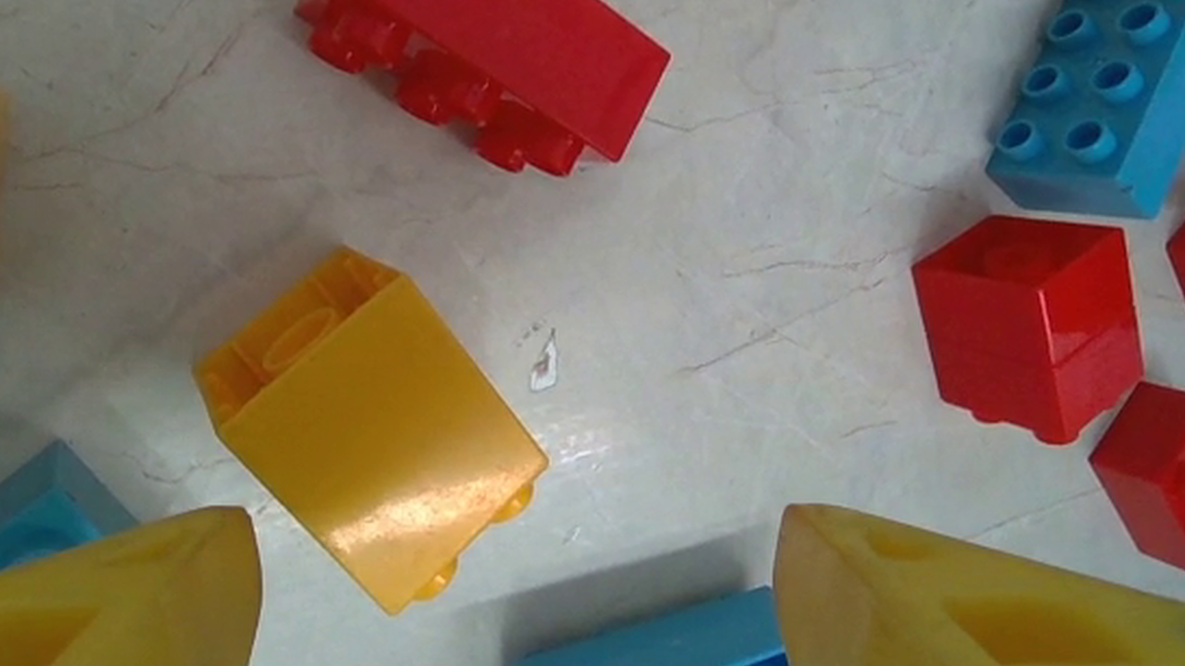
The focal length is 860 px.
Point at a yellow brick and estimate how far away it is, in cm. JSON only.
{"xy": [350, 400], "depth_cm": 11.3}
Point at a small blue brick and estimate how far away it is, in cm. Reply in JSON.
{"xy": [51, 508], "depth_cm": 11.0}
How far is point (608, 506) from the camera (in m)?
0.172
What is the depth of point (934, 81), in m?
0.201
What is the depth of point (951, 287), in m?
0.196
